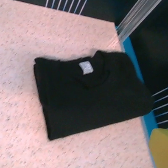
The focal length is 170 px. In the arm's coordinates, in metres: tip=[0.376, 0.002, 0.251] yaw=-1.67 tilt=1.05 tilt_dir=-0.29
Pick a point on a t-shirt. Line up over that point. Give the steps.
T-shirt: at (91, 95)
Spot straight below the gripper: (22, 165)
Error right in the picture ≈ 0.116 m
Error up in the picture ≈ 0.126 m
Picture right, in the arm's axes = (cos(yaw), sin(yaw)) = (cos(-1.67), sin(-1.67)) = (-0.099, -0.995)
Picture up, in the arm's axes = (-sin(yaw), cos(yaw)) = (0.995, -0.099)
Move = error right * picture right + error up * picture up = 0.116 * (-0.099, -0.995) + 0.126 * (0.995, -0.099) = (0.114, -0.128) m
New position = tip + move = (0.376, 0.002) + (0.114, -0.128) = (0.490, -0.126) m
Distance to move = sqrt(0.114^2 + (-0.128)^2) = 0.171 m
Lined up already (within 0.02 m)? 0.171 >= 0.02, so no
